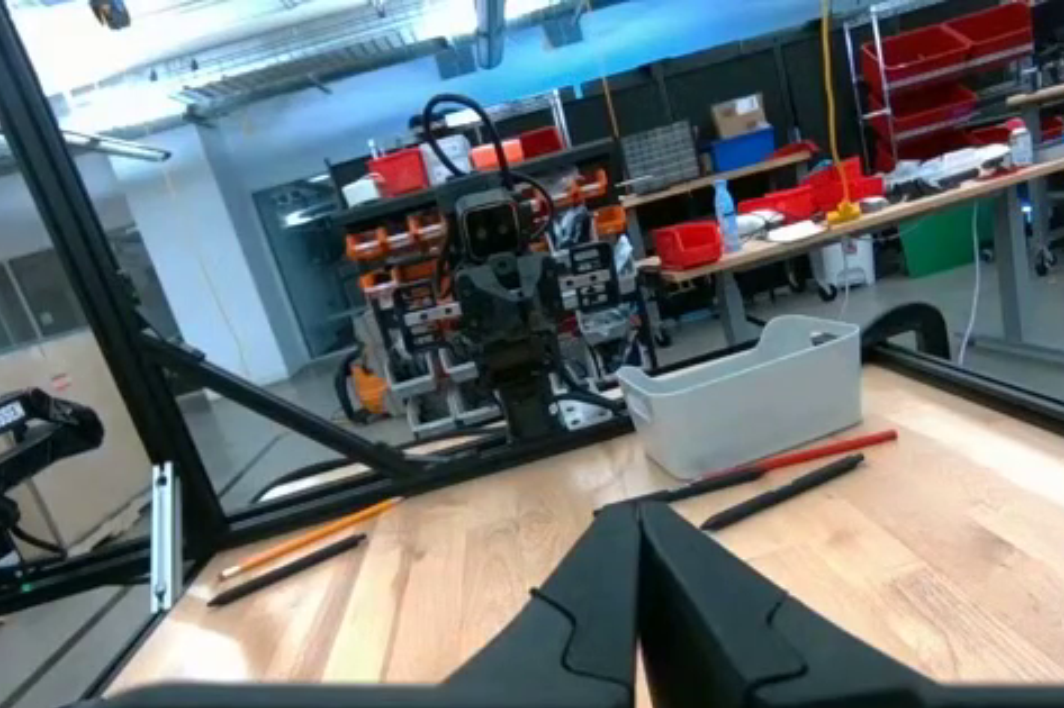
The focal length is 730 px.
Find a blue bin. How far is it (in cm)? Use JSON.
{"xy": [745, 149], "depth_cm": 414.5}
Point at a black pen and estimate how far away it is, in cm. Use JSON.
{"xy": [840, 468], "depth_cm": 54.9}
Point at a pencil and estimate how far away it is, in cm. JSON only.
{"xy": [356, 518], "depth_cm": 73.5}
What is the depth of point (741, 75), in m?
4.456
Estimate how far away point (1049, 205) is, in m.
3.909
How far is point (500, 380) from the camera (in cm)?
75.7
